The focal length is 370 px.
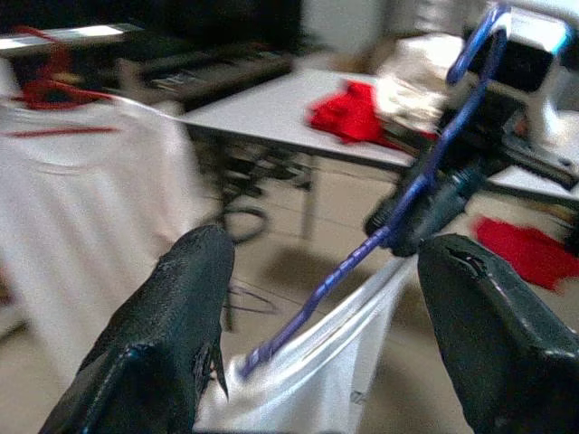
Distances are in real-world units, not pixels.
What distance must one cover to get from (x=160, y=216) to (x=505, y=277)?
2.282ft

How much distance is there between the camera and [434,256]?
8.9cm

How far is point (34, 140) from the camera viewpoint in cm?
58.3

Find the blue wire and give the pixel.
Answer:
[407, 199]

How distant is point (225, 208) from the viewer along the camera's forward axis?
935 millimetres

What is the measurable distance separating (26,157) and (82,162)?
0.08m

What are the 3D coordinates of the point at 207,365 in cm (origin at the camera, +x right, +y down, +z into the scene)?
(-1.8, 3.0, 7.6)

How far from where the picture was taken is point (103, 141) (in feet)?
2.03

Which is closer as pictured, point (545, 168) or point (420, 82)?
point (545, 168)

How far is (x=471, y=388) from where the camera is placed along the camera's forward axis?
0.07 meters

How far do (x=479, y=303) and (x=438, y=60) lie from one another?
75.5cm

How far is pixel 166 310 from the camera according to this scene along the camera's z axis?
65 millimetres

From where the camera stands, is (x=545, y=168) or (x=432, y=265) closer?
(x=432, y=265)

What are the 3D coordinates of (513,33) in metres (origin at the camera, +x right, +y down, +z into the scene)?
(0.109, -0.092, 0.179)

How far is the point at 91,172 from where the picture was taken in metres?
0.63

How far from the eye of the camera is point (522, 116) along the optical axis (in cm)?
20.9

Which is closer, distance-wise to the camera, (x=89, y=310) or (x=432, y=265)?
(x=432, y=265)
